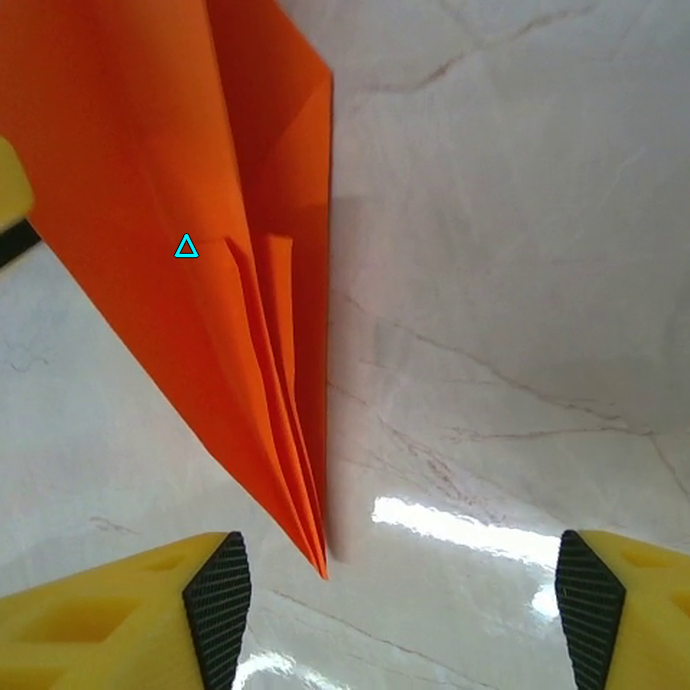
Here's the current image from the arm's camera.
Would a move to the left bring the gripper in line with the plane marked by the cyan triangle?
Yes

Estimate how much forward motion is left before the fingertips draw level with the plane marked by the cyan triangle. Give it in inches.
3 in

